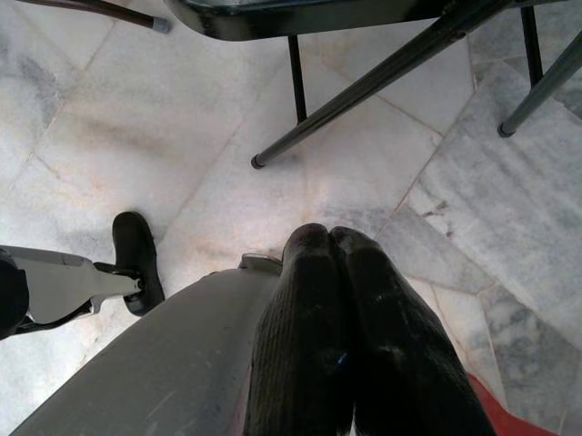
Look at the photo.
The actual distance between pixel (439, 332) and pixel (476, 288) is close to sixty-six centimetres.
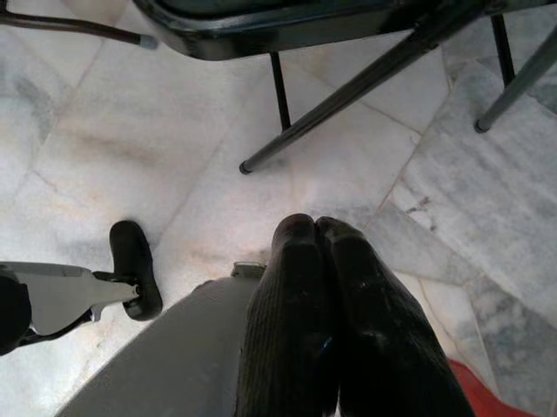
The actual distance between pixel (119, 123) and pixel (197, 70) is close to eighteen centimetres.
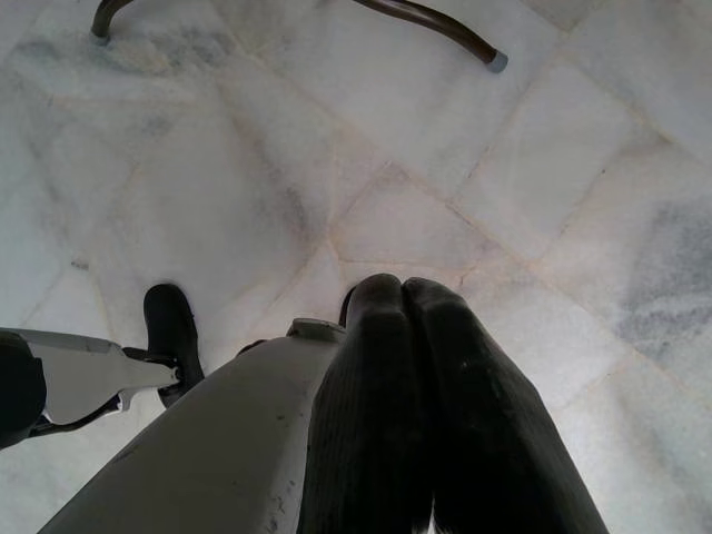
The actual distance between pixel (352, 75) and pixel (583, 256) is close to forty-two centimetres.
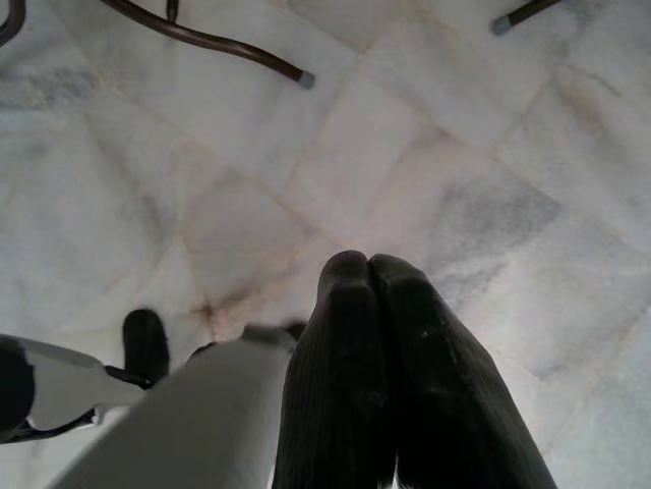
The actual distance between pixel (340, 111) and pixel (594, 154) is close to forty-two centimetres.
